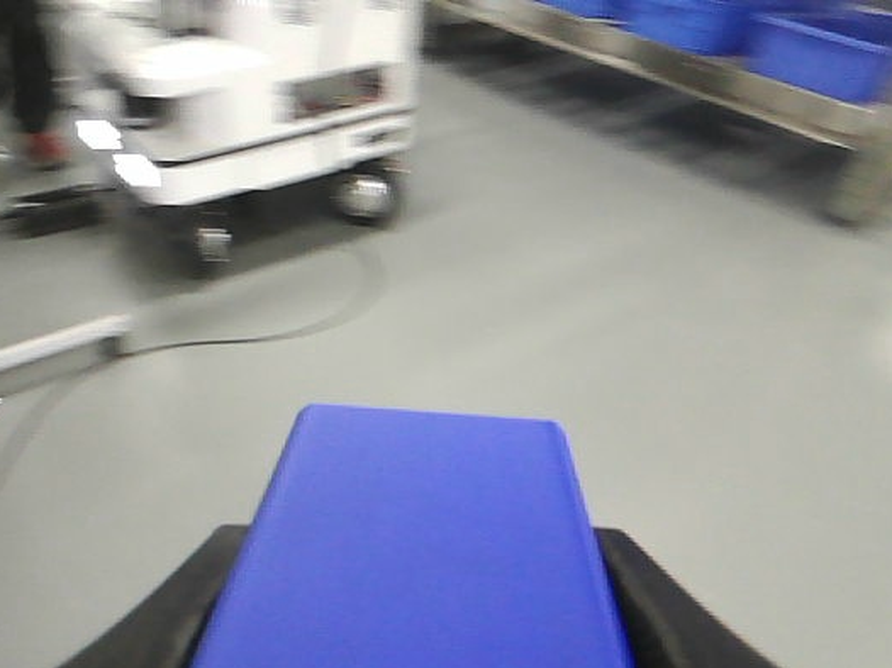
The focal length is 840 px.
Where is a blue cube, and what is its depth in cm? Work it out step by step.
Location: (414, 645)
Opposite edges: (214, 610), (616, 610)
Size in the image = 616 − 214 = 402 px
True size ≈ 4.5 cm
Depth = focal length × true size ÷ size in the image = 840 × 4.5 ÷ 402 = 9.4 cm
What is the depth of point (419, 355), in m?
1.876
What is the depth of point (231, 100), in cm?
187.0
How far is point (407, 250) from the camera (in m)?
2.253
